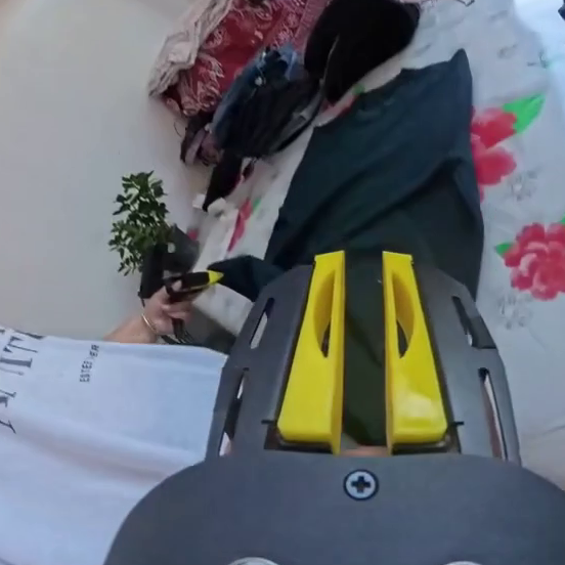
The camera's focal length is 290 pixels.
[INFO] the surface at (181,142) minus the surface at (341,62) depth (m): 1.030
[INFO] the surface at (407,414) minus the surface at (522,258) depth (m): -0.167
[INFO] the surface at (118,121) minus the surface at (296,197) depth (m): 0.812
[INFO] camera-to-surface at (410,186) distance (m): 0.386
